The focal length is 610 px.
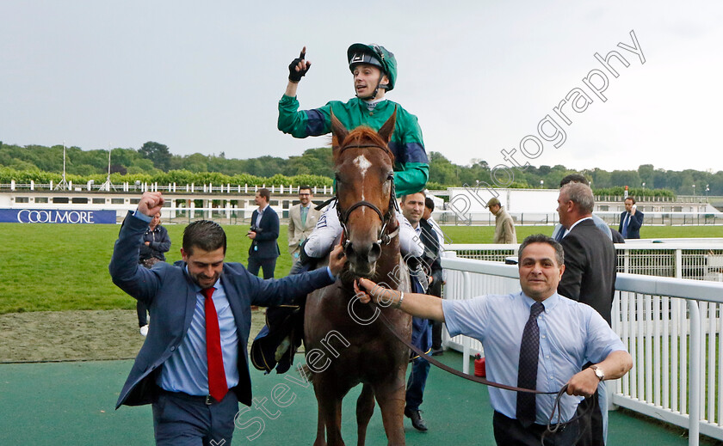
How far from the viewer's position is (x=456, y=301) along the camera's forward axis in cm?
266

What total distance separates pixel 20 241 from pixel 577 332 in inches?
798

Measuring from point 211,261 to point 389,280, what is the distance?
2.87 ft

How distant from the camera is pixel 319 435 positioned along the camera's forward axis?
359 centimetres

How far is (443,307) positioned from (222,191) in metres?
65.1

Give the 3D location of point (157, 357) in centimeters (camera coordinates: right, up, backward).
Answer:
(-85, -56, -254)

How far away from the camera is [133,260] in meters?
2.49

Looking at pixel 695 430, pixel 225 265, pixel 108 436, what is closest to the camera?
pixel 225 265

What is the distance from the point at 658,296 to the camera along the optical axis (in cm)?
409

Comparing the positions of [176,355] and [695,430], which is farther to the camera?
[695,430]

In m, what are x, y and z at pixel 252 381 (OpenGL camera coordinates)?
(-1.04, -1.51, -5.85)

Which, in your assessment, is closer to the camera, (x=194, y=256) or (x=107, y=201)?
(x=194, y=256)

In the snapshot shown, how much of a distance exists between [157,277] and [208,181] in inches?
2882

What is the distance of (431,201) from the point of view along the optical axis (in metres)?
5.45

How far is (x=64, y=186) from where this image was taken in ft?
231

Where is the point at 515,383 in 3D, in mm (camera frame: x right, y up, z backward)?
(616, -641, -2447)

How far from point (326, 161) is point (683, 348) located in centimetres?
251

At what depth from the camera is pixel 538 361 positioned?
238cm

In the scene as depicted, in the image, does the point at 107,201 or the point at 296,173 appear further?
the point at 296,173

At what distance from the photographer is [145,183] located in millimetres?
74312

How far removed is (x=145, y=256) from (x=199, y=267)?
514 centimetres

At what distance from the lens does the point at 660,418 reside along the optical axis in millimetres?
4254

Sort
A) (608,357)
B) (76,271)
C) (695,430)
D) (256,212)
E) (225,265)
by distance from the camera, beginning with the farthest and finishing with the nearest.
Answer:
(76,271), (256,212), (695,430), (225,265), (608,357)
